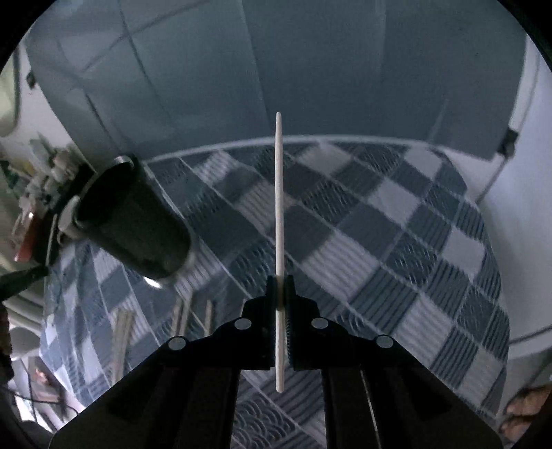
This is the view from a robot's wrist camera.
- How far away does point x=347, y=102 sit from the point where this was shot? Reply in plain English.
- Looking through the camera, point x=347, y=102 is about 32 cm away.
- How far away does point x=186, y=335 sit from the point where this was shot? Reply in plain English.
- Looking through the camera, point x=186, y=335 is about 24 cm away.
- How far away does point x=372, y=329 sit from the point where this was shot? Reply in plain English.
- Looking through the camera, point x=372, y=329 is about 21 cm away.
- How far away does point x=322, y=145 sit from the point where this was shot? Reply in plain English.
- Looking through the camera, point x=322, y=145 is about 39 cm away.
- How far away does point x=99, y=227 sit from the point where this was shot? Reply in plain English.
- Looking through the camera, point x=99, y=227 is about 15 cm away.
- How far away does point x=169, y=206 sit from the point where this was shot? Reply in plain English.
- Looking through the camera, point x=169, y=206 is about 37 cm away.
